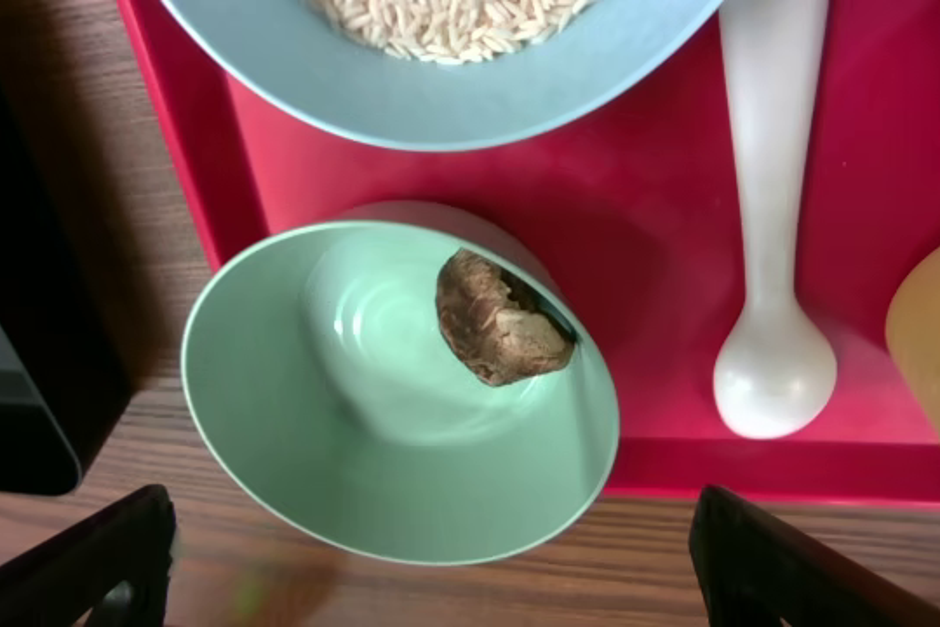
Q: Is the red tray seen at (608, 192) leftward or rightward of the gripper?
A: Right
Q: find the forward offset of the red tray seen at (608, 192) from the fingertips along the gripper's axis
Measure in cm. No need to be exact.
A: Roughly 9 cm
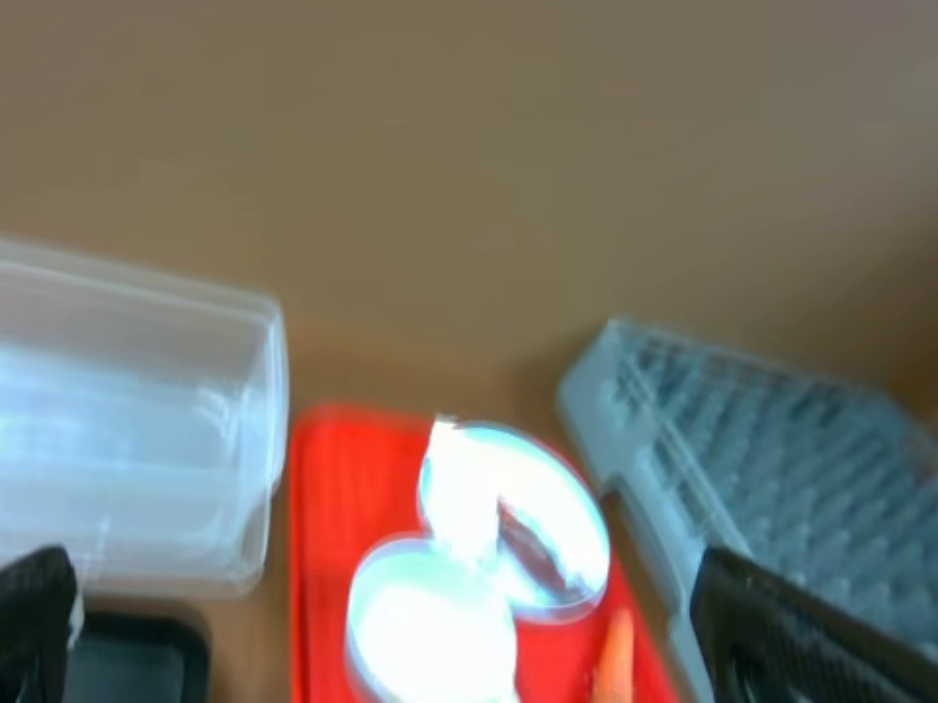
Q: Is the black tray seen at (139, 661) leftward or rightward of the gripper?
A: Left
Q: find the forward offset of the black tray seen at (139, 661) from the fingertips along the gripper's axis
Measure in cm. No need to be exact.
A: Roughly 18 cm
